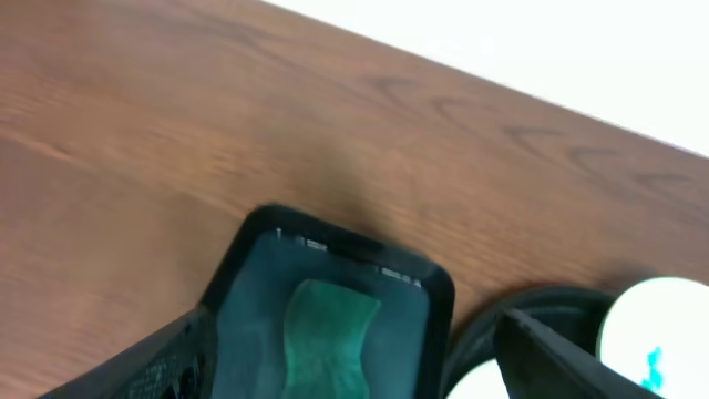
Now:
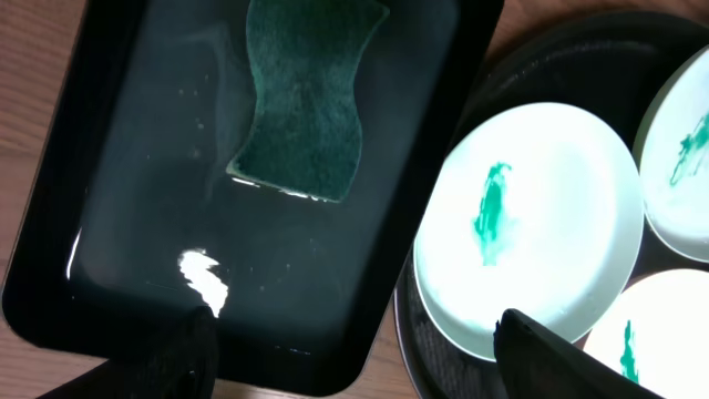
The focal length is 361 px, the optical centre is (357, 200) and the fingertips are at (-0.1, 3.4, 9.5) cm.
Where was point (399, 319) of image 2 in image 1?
out of view
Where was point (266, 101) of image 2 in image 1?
[296, 373]
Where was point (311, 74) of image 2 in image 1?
[329, 351]
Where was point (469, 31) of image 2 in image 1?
[437, 310]
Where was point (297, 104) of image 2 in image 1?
[319, 374]
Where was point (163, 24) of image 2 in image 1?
[227, 320]
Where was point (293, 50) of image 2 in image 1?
[316, 334]
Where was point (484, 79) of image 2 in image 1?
[455, 343]
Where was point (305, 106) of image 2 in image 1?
[325, 375]
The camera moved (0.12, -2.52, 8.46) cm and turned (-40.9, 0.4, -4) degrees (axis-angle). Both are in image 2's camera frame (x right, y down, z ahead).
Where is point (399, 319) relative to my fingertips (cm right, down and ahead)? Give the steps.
In image 1: out of view, so can't triangulate
Estimated depth ≈ 24.2 cm
Right of the camera = (x − centre x) × depth ÷ focal length = (399 − 357) × 24.2 ÷ 361 = 2.8 cm
Down from the camera = (y − centre y) × depth ÷ focal length = (319 − 200) × 24.2 ÷ 361 = 8.0 cm
Offset = (right, down, depth) − fingertips = (2.8, 8.0, 24.2) − (-0.1, 3.4, 9.5) = (2.9, 4.6, 14.7) cm
Would the fingertips close on that exact spot? no
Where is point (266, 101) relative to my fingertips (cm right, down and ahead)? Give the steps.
In image 1: (296, 373)
Lens distortion: small
Corrected for the turn = (296, 373) rotated by (40.9, -0.4, 4) degrees = (295, 97)
Shift in x = 295 − 266 = 29 px
Pixels from centre = 295 − 357 = -62 px
Depth = (focal length × move right − pixels from centre × move ahead) ÷ shift = (361 × 0.12 − (-62) × 8.46) ÷ 29 = (43.32 − (-524.52)) ÷ 29 = 567.84 ÷ 29 = 19.6 cm
Right of the camera = (x − centre x) × depth ÷ focal length = (266 − 357) × 19.6 ÷ 361 = -4.9 cm
Down from the camera = (y − centre y) × depth ÷ focal length = (101 − 200) × 19.6 ÷ 361 = -5.4 cm
Offset = (right, down, depth) − fingertips = (-4.9, -5.4, 19.6) − (-0.1, 3.4, 9.5) = (-4.8, -8.8, 10.1) cm
Would the fingertips close on that exact spot? no
